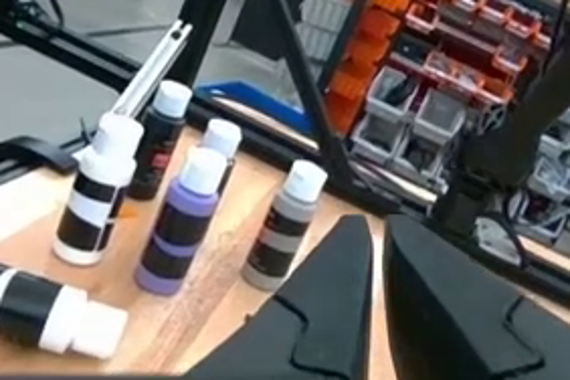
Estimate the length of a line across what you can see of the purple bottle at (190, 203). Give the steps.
Actual size ≈ 10.3 cm
Endpoints: (156, 292), (210, 151)
Size in the image = √((210 − 156)² + (292 − 151)²) = 151 px
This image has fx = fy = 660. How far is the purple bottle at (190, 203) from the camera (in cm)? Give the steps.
Distance from the camera = focal length × actual size ÷ size in the image = 660 × 10.3 ÷ 151 = 45.0 cm
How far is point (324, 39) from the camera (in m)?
2.711
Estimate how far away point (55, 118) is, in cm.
261.6
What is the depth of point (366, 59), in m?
2.650
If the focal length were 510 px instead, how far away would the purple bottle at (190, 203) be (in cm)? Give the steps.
Distance from the camera = focal length × actual size ÷ size in the image = 510 × 10.3 ÷ 151 = 34.8 cm
